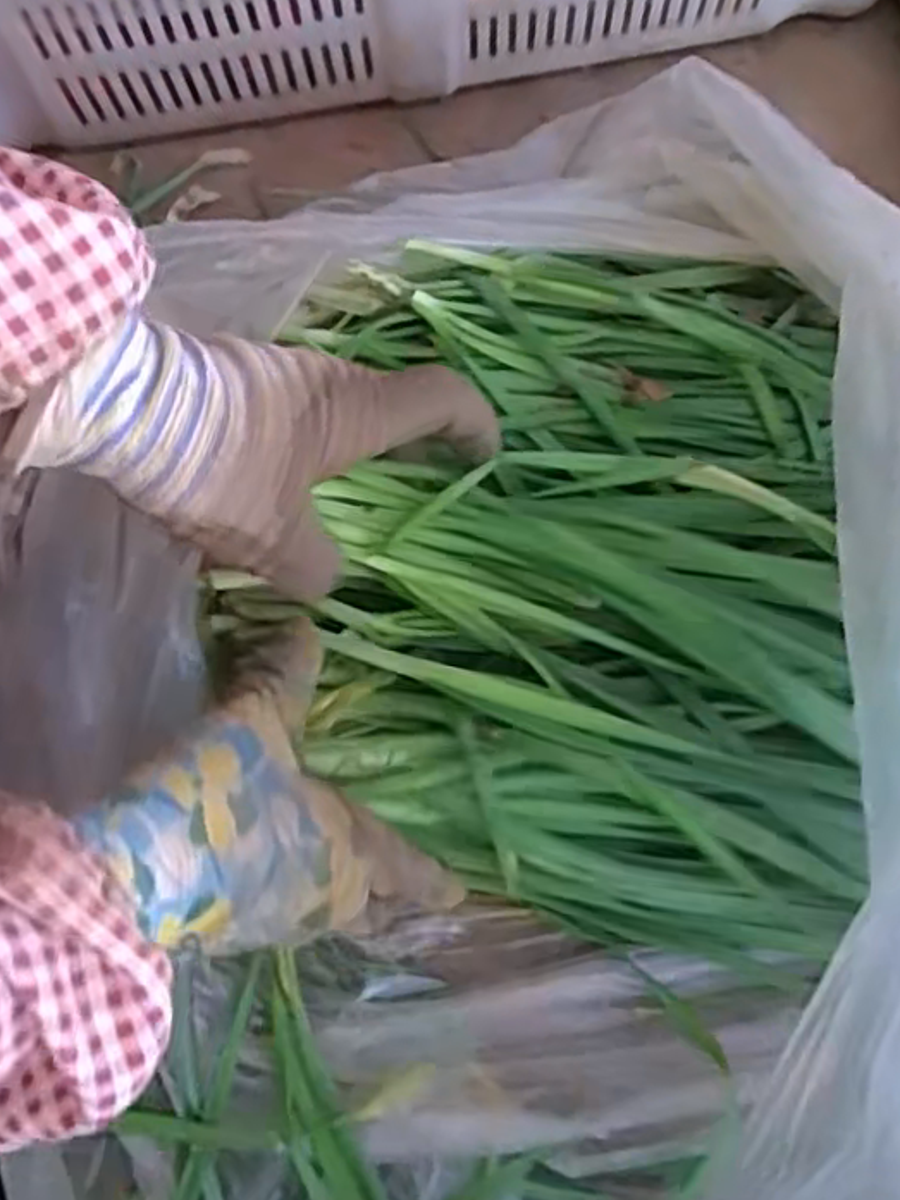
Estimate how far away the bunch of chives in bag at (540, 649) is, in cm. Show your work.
Edges: (581, 254), (581, 934)
Real span ≈ 27.9 cm
Span in pixels = 934 - 254 = 680 px
Focal length ≈ 1030 px
Depth = focal length * real span / span in pixels = 1030 * 27.9 / 680 = 42.3 cm
